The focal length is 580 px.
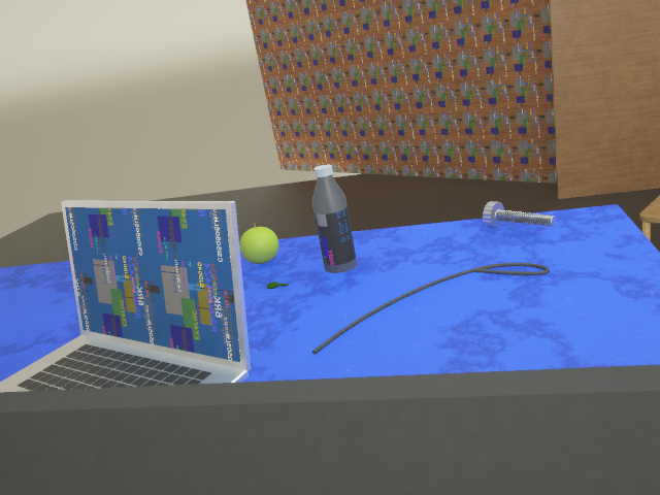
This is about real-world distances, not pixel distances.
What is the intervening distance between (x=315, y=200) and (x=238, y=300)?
0.306m

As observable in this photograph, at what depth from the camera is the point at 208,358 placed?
762 millimetres

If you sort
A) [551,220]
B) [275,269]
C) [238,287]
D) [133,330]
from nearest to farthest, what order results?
1. [238,287]
2. [133,330]
3. [551,220]
4. [275,269]

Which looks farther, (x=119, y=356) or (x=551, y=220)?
(x=551, y=220)

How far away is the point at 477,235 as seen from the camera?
1.048m

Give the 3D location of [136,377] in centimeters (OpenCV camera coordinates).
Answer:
(-25.1, 16.9, 75.4)

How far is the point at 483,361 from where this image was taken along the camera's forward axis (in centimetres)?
67.5

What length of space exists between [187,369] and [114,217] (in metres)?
0.240

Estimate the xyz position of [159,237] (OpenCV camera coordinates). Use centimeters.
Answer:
(-22.6, -1.3, 77.0)

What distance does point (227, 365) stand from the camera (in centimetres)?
74.5

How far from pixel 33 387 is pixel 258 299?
0.345 meters

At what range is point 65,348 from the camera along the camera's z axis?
2.886 feet

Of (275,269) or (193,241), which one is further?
(275,269)

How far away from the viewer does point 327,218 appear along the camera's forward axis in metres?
0.964

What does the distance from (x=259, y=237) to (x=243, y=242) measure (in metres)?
0.032

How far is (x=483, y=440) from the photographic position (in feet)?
0.913

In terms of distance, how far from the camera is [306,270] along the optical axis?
3.392ft
